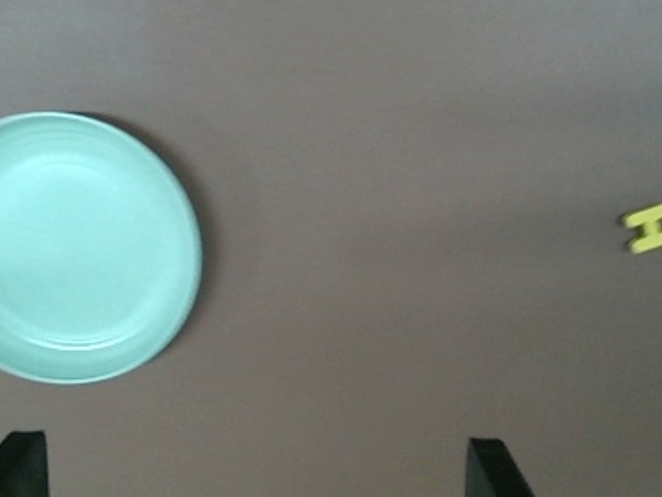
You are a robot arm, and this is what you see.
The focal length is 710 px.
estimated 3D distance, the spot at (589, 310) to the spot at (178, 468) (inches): 13.5
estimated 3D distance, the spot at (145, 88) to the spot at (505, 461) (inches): 16.3
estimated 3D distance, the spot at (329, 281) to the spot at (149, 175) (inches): 6.0
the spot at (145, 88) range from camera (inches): 19.2
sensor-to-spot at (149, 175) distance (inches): 19.7
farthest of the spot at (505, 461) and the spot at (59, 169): spot at (59, 169)
